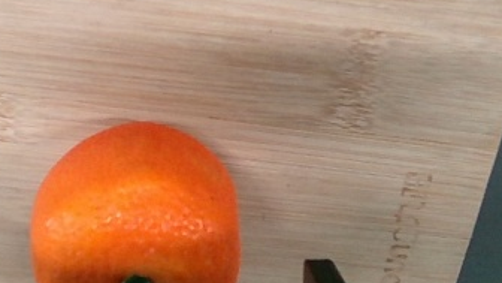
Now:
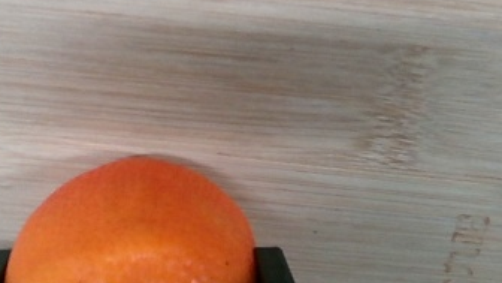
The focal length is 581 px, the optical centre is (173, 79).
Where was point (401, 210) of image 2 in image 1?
[359, 167]
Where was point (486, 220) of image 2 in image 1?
[429, 178]
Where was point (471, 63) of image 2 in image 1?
[415, 45]
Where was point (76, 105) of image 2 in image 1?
[93, 74]
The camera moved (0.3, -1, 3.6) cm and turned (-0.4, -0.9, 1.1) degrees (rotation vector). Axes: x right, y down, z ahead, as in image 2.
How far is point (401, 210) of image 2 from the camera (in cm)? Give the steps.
Match in image 1: (359, 167)
Lens distortion: small
Without the rotation = (359, 167) rotated by (0.4, 0.9, -1.1) degrees = (371, 160)
Parallax in y = 160 − 210 = -50 px
Pixels from centre = 160 − 79 = 81 px
Depth = (focal length × move down − pixels from centre × move ahead) ÷ parallax = (581 × (-1) − 81 × 3.6) ÷ (-50) = (-581 − 291.6) ÷ (-50) = -872.6 ÷ (-50) = 17.5 cm
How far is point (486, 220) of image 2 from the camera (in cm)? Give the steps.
Match in image 1: (429, 178)
Lens distortion: small
Without the rotation = (429, 178) rotated by (0.4, 0.9, -1.1) degrees = (442, 169)
Parallax in y = 169 − 220 = -51 px
Pixels from centre = 169 − 79 = 90 px
Depth = (focal length × move down − pixels from centre × move ahead) ÷ parallax = (581 × (-1) − 90 × 3.6) ÷ (-51) = (-581 − 324) ÷ (-51) = -905 ÷ (-51) = 17.7 cm
